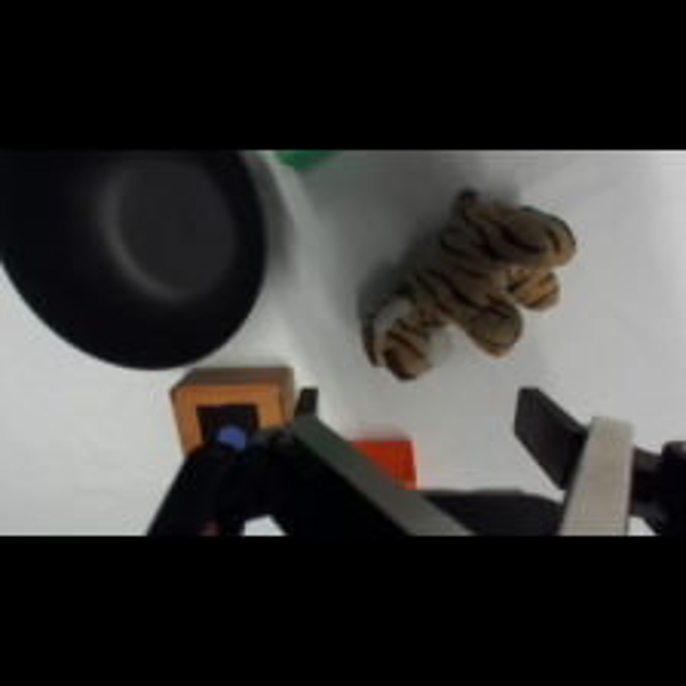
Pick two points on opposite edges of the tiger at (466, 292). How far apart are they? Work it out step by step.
Real span ≈ 7.5 cm
Endpoints: (420, 257), (520, 333)
Span in pixels = √((520 - 420)² + (333 - 257)²) = 126 px
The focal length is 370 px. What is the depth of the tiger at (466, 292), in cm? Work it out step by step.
Distance from the camera = focal length · real span / span in pixels = 370 · 7.5 / 126 = 22.0 cm
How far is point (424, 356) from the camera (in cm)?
23.5
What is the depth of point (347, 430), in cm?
32.3
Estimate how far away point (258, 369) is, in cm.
30.9
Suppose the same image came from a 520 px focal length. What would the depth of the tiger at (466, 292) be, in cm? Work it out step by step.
Distance from the camera = focal length · real span / span in pixels = 520 · 7.5 / 126 = 31.0 cm
